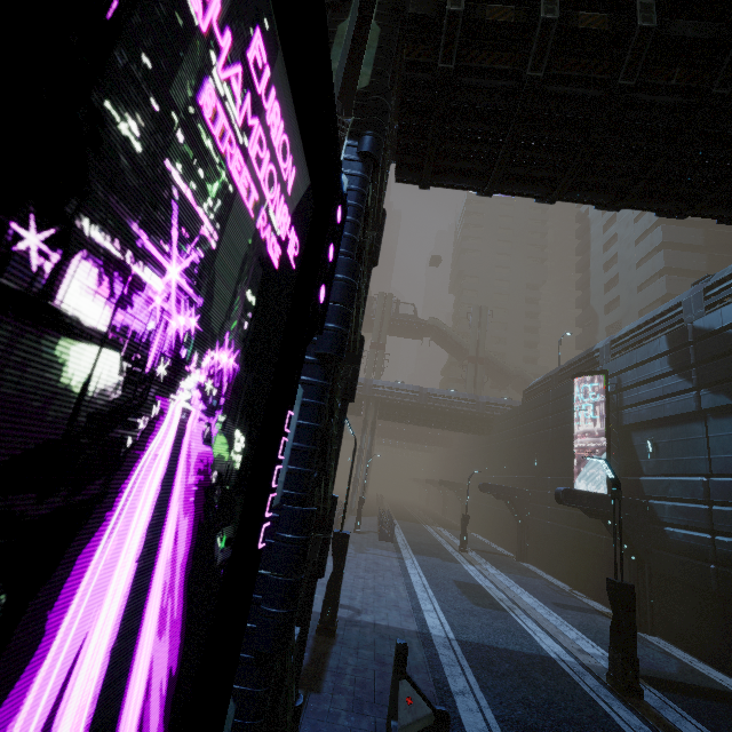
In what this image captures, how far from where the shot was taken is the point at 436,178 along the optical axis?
7.59 metres

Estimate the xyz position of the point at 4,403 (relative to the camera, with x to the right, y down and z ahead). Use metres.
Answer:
(-0.59, 0.06, 0.60)

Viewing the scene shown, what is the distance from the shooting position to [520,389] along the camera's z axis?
55.0 m

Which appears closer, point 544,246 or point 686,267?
point 686,267

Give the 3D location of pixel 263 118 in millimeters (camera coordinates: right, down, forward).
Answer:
(-390, -943, 1394)

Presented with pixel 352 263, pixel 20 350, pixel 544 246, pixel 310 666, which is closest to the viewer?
pixel 20 350

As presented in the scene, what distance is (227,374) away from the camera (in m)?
1.41

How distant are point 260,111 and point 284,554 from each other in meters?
3.68

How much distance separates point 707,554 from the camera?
12406 millimetres

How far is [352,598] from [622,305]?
45.2 meters

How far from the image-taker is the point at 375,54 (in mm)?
5711

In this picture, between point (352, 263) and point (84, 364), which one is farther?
point (352, 263)

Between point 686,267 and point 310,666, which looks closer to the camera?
point 310,666

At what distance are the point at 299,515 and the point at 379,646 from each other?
8.03 metres

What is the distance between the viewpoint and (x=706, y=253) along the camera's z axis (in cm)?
3859

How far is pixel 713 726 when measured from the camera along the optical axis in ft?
27.0

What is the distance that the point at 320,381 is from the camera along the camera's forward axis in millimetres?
4246

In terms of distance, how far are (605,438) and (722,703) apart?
1153cm

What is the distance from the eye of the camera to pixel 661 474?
49.8ft

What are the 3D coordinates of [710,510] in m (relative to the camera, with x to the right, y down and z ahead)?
(11.92, 5.00, 12.65)

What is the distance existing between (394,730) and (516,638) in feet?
25.1

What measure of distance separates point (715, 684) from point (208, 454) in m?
16.6

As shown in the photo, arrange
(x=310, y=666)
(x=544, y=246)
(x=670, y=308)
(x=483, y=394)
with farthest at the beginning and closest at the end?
(x=544, y=246)
(x=483, y=394)
(x=670, y=308)
(x=310, y=666)
